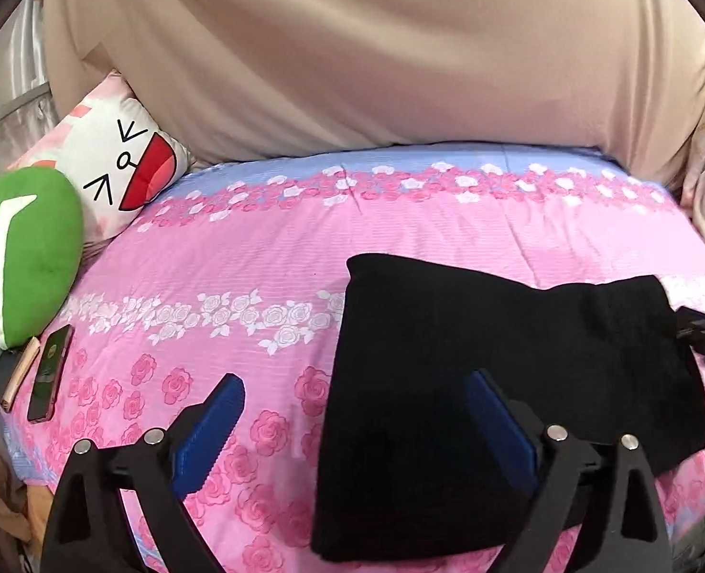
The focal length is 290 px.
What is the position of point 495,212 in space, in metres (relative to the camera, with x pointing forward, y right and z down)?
(0.356, 0.194, -0.101)

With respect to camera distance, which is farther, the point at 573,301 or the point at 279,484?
the point at 573,301

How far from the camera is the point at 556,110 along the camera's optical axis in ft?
1.178

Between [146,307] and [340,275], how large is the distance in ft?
0.821

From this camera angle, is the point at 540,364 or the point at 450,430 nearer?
the point at 450,430

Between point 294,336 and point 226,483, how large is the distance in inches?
5.51

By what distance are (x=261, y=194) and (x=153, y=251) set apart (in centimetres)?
21.0

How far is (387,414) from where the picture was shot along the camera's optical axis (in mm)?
164

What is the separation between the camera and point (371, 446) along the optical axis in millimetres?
150

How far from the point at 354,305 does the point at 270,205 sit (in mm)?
282

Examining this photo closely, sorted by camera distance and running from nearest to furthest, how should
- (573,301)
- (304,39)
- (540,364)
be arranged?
(540,364) < (573,301) < (304,39)

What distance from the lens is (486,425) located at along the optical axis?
94 millimetres

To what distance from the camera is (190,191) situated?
1.799 ft

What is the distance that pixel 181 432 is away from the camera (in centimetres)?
7.1

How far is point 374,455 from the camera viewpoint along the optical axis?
0.145 m

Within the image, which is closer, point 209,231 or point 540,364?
point 540,364

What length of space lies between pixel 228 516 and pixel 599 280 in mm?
411

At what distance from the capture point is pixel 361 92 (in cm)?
41.0

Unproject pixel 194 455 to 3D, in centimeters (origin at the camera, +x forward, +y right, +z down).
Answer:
(6.9, -4.8, 5.1)

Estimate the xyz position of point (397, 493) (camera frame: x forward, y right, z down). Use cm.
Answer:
(12.6, 2.4, 10.9)

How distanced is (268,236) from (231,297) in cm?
11.0

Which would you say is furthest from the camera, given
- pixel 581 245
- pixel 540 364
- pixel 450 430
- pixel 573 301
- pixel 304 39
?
pixel 304 39

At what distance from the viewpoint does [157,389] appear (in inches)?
8.74
